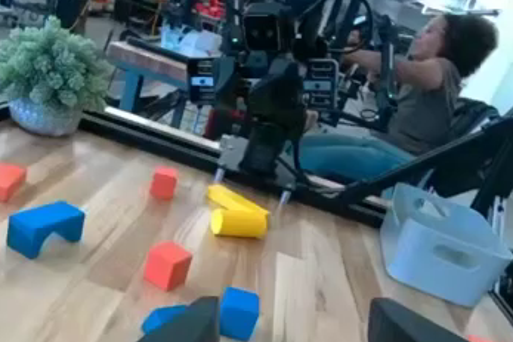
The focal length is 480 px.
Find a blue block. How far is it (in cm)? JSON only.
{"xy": [56, 218], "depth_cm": 41.9}
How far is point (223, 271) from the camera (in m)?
0.493
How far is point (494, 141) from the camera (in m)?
0.724
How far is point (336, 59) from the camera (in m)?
0.582
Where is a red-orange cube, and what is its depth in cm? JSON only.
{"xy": [169, 256], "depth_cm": 42.7}
